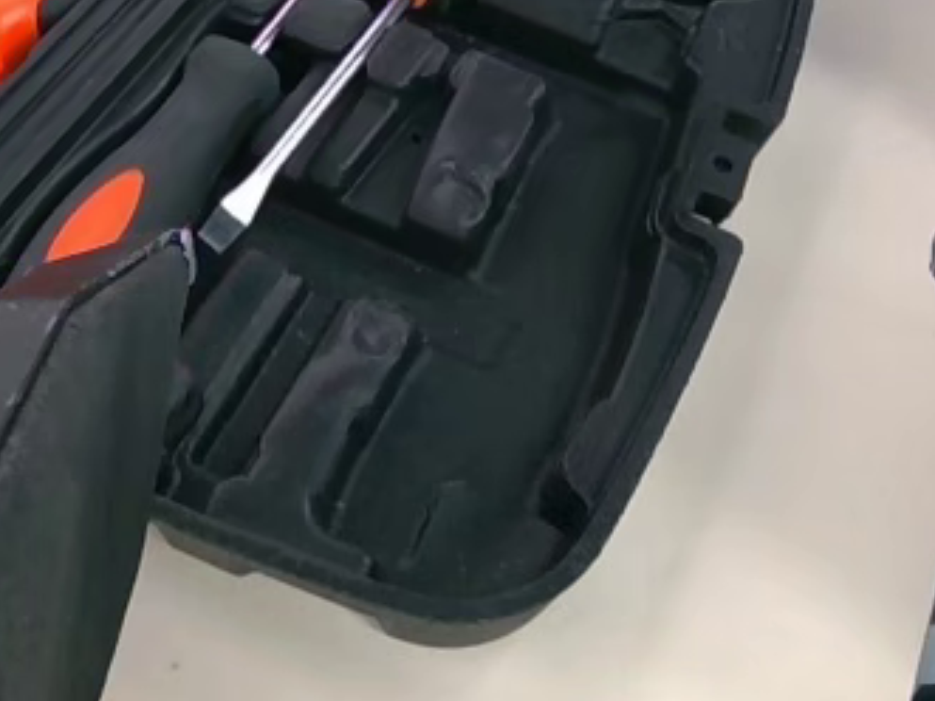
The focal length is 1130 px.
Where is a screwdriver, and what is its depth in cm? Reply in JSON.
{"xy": [148, 193], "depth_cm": 22.4}
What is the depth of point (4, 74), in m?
0.24
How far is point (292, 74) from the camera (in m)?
0.27
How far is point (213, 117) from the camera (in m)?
0.24
